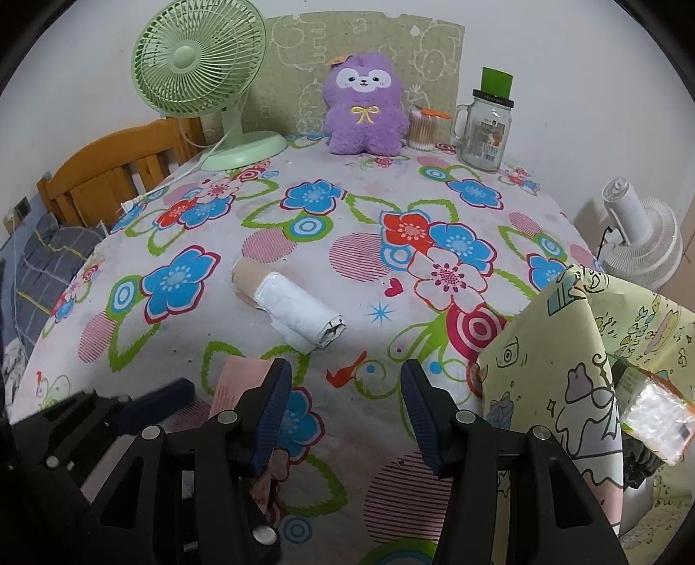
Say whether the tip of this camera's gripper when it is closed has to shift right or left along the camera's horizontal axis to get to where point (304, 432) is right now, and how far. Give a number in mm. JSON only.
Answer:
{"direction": "left", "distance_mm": 24}

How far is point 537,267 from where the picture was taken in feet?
0.73

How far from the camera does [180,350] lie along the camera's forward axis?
0.17 m

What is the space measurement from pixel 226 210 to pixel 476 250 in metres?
0.28

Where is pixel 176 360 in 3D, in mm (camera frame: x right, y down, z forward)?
(-122, 45, 161)

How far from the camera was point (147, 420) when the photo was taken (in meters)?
0.10

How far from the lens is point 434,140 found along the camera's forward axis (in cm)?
41.3

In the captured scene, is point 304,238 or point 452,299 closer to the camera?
point 452,299

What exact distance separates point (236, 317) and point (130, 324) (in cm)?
11.0

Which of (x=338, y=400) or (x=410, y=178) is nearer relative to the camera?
(x=338, y=400)

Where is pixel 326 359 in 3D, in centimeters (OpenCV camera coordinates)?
(-1.2, 3.9, 16.6)

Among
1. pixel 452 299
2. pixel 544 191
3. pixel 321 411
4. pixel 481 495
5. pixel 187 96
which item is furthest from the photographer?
pixel 544 191

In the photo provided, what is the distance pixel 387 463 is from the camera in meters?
0.12

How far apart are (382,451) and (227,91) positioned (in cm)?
44.3

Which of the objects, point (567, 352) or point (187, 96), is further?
point (187, 96)

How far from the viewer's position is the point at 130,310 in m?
0.19

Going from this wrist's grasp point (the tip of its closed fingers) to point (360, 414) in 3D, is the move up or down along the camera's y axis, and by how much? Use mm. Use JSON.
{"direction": "down", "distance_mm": 30}

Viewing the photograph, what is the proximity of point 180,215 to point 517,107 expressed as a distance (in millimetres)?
654

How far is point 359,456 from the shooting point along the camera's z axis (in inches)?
4.98

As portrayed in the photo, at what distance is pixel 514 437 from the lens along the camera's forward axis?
0.209ft

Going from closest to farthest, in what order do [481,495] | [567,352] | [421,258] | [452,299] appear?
[481,495]
[567,352]
[452,299]
[421,258]

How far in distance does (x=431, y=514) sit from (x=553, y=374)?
0.10 m

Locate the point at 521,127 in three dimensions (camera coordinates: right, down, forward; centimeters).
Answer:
(38.2, -37.1, 40.0)

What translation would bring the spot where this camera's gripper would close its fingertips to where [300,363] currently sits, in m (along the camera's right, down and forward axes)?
(-0.029, 0.005, 0.034)

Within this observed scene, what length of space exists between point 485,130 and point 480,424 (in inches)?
17.39

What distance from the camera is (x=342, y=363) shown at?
164 millimetres

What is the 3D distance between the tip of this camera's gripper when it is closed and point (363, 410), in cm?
3.3
